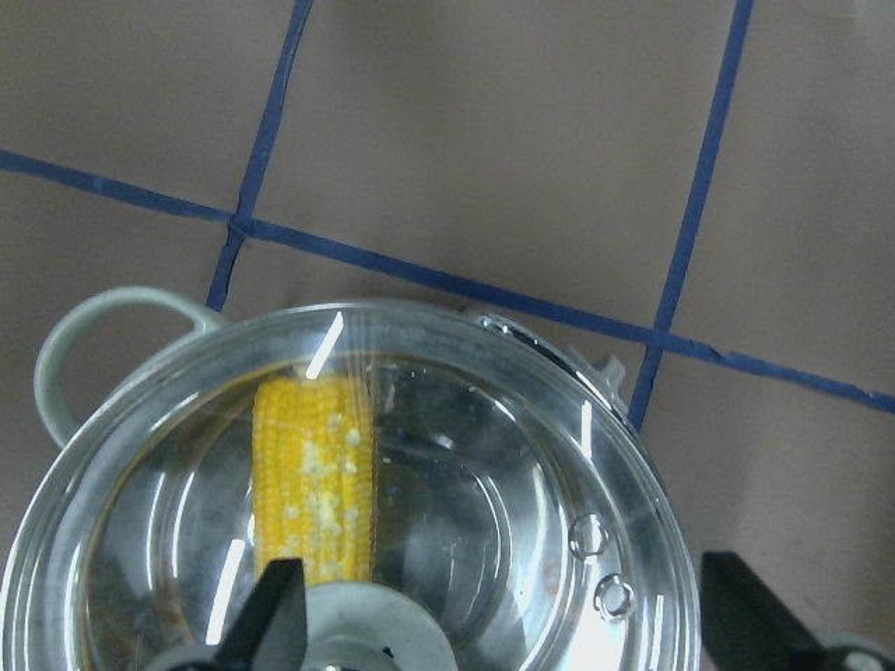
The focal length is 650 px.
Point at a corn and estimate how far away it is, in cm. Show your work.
Location: (312, 425)
Edge pixels: (253, 480), (372, 480)
Size in pixels = 372 - 253 = 119 px
Real size: about 4.6 cm
Depth = focal length * real size / size in pixels = 650 * 4.6 / 119 = 25.1 cm
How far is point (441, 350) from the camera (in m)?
0.234
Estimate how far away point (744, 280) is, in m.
0.369
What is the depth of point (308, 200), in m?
0.355
